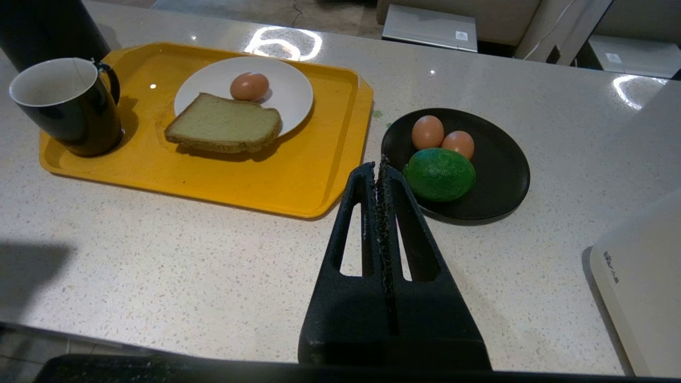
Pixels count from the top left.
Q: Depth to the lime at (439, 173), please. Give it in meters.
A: 0.390 meters
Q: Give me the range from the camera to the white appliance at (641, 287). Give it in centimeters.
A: 31.2 centimeters
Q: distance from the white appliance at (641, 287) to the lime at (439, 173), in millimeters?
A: 211 millimeters
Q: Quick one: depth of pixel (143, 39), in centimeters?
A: 62.3 centimeters
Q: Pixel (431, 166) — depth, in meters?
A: 0.392 meters
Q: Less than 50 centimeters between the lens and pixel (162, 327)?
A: yep
